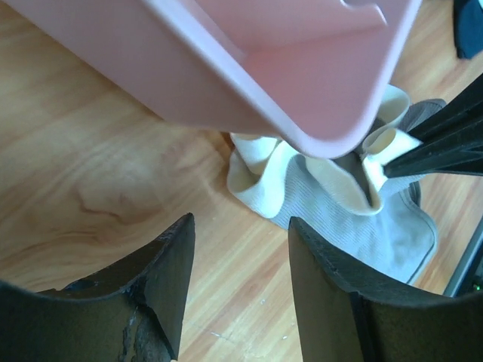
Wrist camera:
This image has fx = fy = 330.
- estimated depth of the cloth located at (348, 204) (meters): 0.195
- end effector tip to the pink tray located at (255, 67) distance (meters): 0.075
- lateral correction for the cloth located at (348, 204): right
